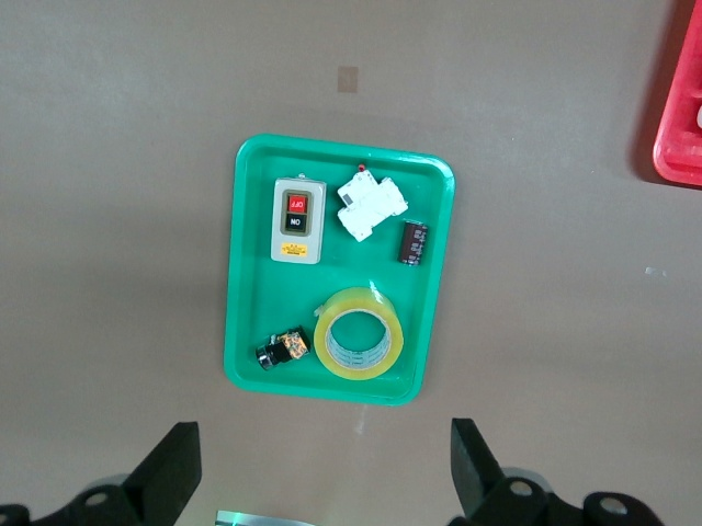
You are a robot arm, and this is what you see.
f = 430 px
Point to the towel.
I'd need a view that shows the towel, and this one doesn't.

I want to know how far the tape @ (360, 346) is from the camera.
About 23.0 in.

Can you tell how far the point at (188, 353) is from the camera?
About 23.1 in.

